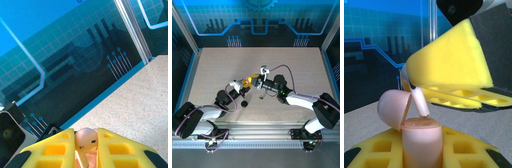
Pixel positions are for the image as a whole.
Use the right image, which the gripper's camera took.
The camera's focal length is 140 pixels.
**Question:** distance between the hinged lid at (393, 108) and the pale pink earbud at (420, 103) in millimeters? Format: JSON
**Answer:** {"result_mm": 15}

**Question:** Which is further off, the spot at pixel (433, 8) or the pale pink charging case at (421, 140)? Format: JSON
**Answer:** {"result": "spot at pixel (433, 8)"}

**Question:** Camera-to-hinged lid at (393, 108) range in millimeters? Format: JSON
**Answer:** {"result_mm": 63}

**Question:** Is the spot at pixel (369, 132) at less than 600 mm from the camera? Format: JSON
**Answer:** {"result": true}

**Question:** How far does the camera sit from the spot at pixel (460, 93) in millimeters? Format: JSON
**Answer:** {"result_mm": 75}

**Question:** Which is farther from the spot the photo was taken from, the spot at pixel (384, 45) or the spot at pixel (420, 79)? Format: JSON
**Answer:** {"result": "spot at pixel (384, 45)"}

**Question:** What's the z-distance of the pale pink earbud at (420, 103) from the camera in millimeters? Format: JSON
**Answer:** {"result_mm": 71}

